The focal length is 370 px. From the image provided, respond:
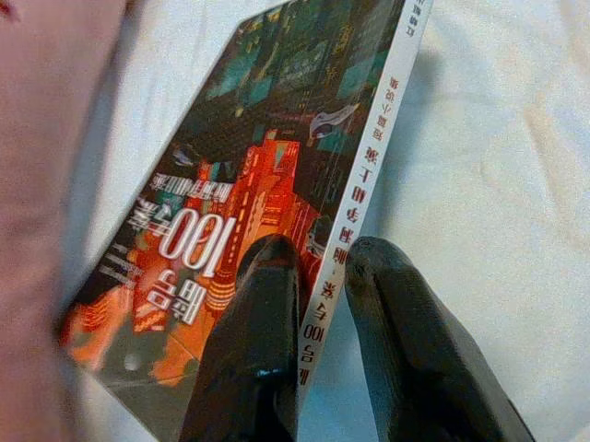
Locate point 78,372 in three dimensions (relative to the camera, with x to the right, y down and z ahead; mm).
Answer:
(-102, 72, 178)

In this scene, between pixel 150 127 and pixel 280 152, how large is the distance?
133 millimetres

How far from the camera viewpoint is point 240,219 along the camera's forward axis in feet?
0.486

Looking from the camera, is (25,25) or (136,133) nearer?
(25,25)

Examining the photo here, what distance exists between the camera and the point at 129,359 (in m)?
0.155

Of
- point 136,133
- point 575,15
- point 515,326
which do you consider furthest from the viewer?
point 136,133

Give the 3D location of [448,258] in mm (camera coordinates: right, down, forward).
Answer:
(65, 17, 161)

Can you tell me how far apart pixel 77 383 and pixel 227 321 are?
149 millimetres

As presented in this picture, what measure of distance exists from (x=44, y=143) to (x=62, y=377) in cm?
11.7

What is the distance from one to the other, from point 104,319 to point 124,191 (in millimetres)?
81

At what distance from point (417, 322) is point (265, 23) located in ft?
0.650

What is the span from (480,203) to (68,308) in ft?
0.679

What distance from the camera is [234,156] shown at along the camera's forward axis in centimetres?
17.2

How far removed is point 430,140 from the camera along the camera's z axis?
18.7 centimetres

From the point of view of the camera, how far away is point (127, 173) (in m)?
0.231

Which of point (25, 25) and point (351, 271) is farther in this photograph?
point (25, 25)

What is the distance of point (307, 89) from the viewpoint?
156mm

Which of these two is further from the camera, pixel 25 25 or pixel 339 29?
pixel 25 25

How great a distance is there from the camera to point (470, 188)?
0.172 m

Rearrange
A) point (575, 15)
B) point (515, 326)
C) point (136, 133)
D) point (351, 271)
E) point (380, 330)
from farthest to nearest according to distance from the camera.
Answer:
point (136, 133) → point (575, 15) → point (515, 326) → point (351, 271) → point (380, 330)

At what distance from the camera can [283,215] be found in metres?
0.130

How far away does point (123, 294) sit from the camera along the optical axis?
17.7 cm

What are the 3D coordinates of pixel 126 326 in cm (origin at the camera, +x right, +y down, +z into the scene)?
(-7.3, 4.7, 16.5)
